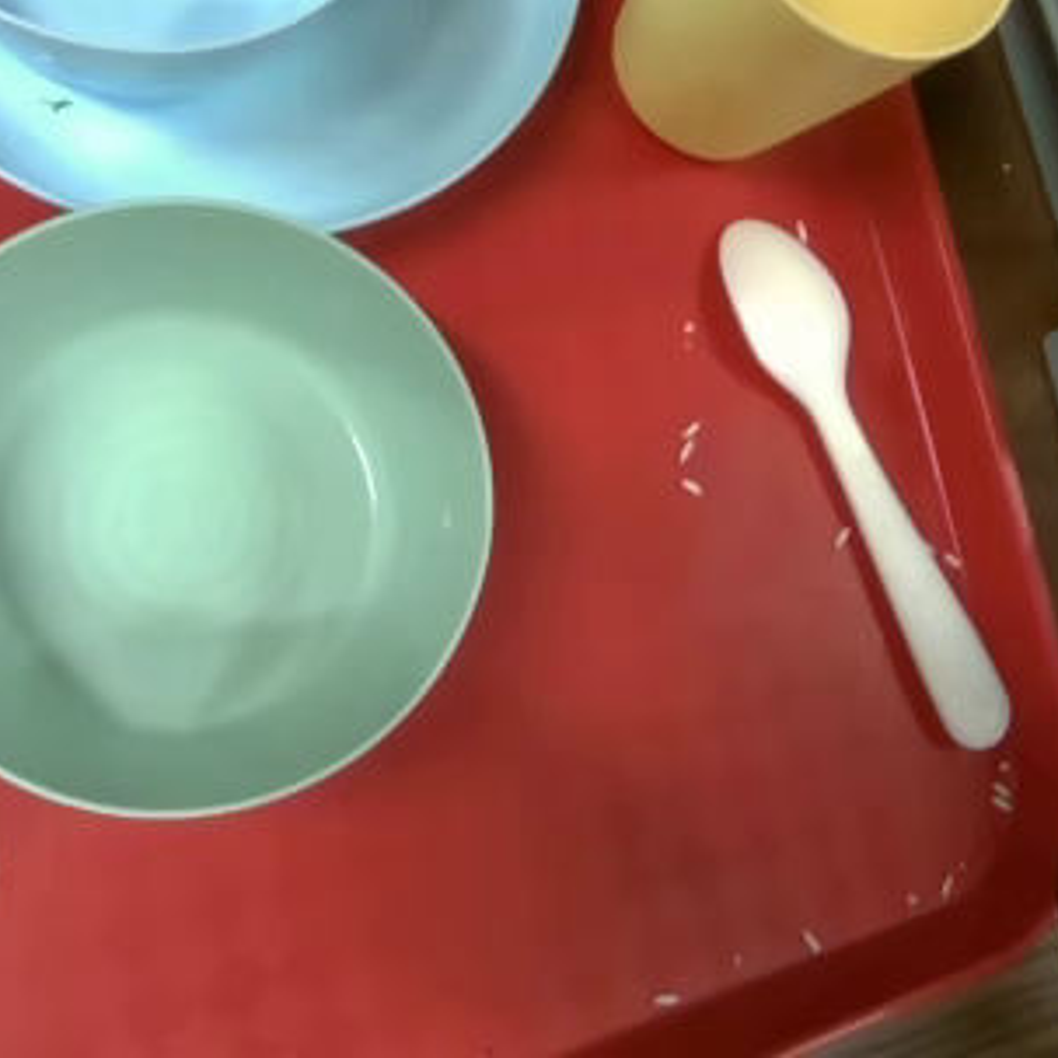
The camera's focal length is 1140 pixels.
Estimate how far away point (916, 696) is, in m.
0.309
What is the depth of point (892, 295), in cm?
32.8
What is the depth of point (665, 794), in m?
0.283
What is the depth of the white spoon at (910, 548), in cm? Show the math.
Actual size ≈ 15.7 cm
Edge pixels: (747, 221), (1004, 736)
Size in the image = √((1004 - 747)² + (736 - 221)²) = 576 px
Distance from the camera = focal length · actual size / size in the image = 1140 · 15.7 / 576 = 31.1 cm
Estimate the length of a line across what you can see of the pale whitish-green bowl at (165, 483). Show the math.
Actual size ≈ 11.8 cm
Edge pixels: (169, 204), (169, 815)
Size in the image = 815 - 204 = 611 px
